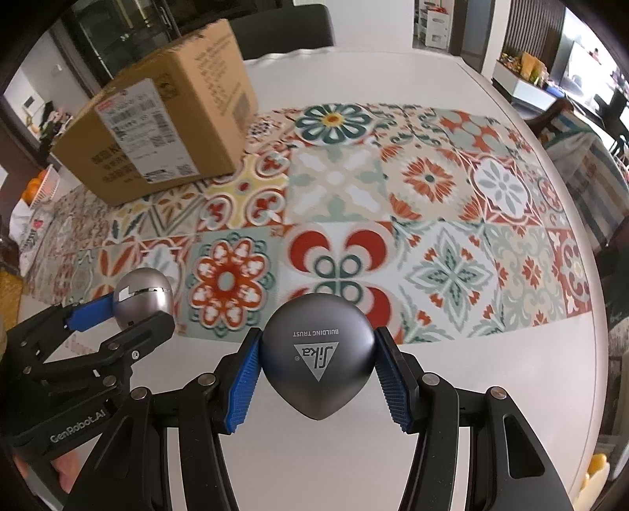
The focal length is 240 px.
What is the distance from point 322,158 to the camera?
9.04 inches

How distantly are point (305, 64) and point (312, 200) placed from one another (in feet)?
1.17

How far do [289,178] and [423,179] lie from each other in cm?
13.1

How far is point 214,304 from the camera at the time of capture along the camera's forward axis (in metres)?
0.19

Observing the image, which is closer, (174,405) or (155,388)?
(174,405)

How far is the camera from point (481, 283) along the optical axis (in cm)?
16.6

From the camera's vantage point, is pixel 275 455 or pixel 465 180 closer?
pixel 275 455

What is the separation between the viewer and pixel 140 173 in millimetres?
208

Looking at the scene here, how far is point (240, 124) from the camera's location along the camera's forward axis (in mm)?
229

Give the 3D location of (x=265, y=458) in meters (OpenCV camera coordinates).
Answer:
(-0.039, 0.142, 0.139)

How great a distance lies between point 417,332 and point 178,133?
0.26 m

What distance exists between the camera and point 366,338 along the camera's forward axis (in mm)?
102

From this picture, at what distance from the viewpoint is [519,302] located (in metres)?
0.15

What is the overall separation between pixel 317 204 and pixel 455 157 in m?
0.16

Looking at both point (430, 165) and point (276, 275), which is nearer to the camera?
point (276, 275)

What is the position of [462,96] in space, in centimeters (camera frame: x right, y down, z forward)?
(23.4, -28.3, 26.2)

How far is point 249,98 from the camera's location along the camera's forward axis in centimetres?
24.2

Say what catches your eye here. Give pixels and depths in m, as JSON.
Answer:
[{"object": "white tabletop", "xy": [354, 451], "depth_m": 0.136}, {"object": "darker grey case", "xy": [317, 355], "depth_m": 0.098}, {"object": "patterned mat", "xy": [432, 219], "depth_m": 0.191}]
